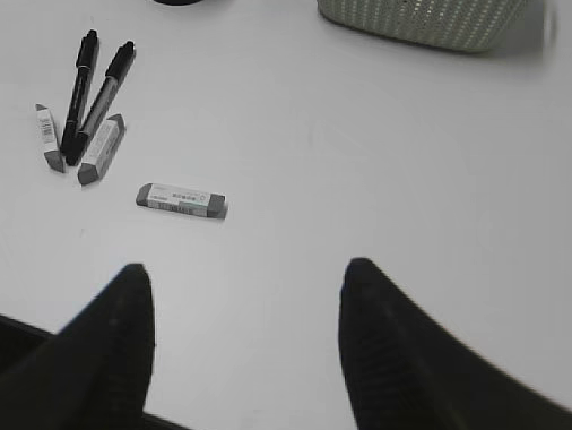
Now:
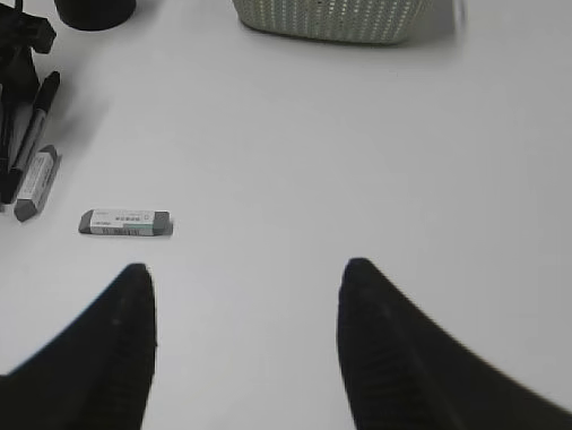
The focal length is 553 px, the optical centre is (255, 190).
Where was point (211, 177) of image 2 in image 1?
[270, 166]
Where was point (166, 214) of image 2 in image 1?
[222, 198]
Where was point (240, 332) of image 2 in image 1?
[280, 325]
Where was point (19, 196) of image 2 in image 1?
[84, 160]
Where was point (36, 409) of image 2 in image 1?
on the gripper
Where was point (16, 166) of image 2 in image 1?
[83, 131]
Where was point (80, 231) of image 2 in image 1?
[137, 203]
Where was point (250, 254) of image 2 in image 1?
[299, 249]
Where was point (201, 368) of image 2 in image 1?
[237, 355]
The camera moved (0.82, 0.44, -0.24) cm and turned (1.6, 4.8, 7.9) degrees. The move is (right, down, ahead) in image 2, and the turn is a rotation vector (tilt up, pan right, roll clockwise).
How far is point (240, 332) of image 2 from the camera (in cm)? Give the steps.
Match in image 1: (280, 325)
Lens distortion: small
Without the rotation = (280, 325) rotated by (-1.6, -4.8, -7.9) degrees = (253, 340)
Shift in x = 253 - 240 = 13 px
Pixels from centre = 253 - 255 = -2 px
Depth = (focal length × move right - pixels from centre × move ahead) / shift = (553 × 0.82 - (-2) × (-0.24)) / 13 = (453.46 - 0.48) / 13 = 452.98 / 13 = 34.8 cm
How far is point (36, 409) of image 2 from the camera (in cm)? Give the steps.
Match in image 1: it moves with the camera, so can't triangulate
Estimated depth ≈ 6.8 cm
